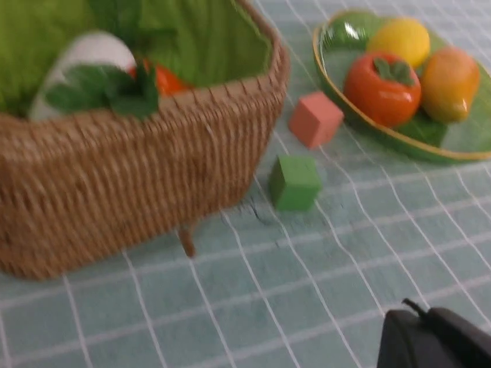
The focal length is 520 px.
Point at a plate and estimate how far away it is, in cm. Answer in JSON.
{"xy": [472, 140], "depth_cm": 60.7}
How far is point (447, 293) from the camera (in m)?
0.461
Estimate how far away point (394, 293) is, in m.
0.448
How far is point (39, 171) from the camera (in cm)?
30.4
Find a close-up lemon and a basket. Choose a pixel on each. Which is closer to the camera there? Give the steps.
Close-up lemon: pixel (400, 39), depth: about 61.2 cm
Basket: pixel (56, 190), depth: about 32.2 cm
Compare the depths: 32.2 < 61.2
Closer to the camera: basket
